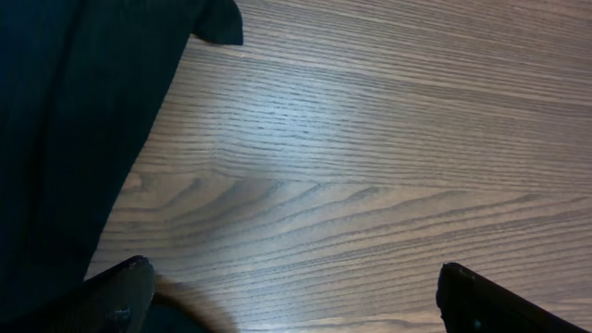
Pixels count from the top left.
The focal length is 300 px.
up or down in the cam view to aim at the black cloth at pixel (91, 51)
In this camera frame, the fingers aim at the black cloth at pixel (91, 51) once they move up.

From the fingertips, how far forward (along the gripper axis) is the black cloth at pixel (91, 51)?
For the fingertips to be even with the black cloth at pixel (91, 51), the arm must advance 12.4 cm.

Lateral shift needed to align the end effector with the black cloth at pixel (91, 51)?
Lining my fingers up with the black cloth at pixel (91, 51) takes a sideways move of 12.5 cm left.

